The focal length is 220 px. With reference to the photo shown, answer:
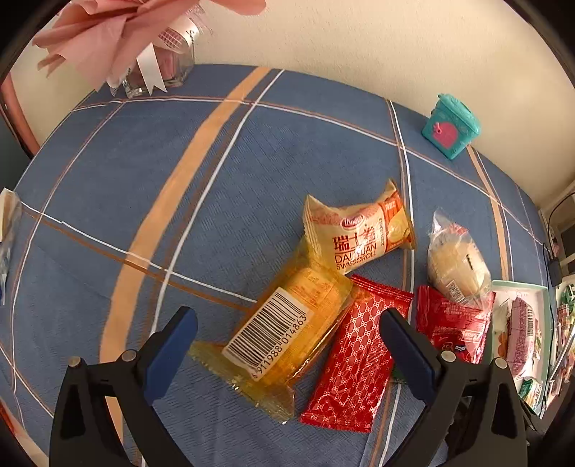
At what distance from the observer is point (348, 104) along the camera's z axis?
10.42 inches

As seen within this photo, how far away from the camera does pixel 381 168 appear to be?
217 millimetres

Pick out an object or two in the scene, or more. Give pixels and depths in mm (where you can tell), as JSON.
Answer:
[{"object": "yellow cake pack", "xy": [284, 334], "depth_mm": 103}, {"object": "clear-wrapped bun", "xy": [456, 262]}, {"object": "Swiss roll pack", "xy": [356, 230], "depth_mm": 141}, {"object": "patterned red packet", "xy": [356, 356], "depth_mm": 137}, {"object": "red Rater Kiss pack", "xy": [453, 323], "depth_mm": 125}]

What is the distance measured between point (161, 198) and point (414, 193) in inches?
10.16

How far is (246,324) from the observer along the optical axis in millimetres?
106

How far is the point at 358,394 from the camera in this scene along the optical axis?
12.6 centimetres

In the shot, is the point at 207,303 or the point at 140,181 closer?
the point at 207,303

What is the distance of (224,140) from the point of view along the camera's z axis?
0.673 ft

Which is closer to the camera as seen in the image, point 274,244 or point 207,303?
point 207,303

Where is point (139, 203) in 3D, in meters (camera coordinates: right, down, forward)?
(-0.134, -0.040, 0.167)

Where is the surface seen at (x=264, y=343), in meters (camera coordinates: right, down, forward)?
(-0.011, 0.047, 0.100)

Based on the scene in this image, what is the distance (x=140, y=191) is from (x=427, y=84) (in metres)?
0.50

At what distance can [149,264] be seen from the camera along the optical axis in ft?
0.49

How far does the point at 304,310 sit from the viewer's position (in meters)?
0.11

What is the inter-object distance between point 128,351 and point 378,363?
0.508 feet

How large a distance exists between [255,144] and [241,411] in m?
0.23

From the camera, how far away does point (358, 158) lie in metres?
0.22
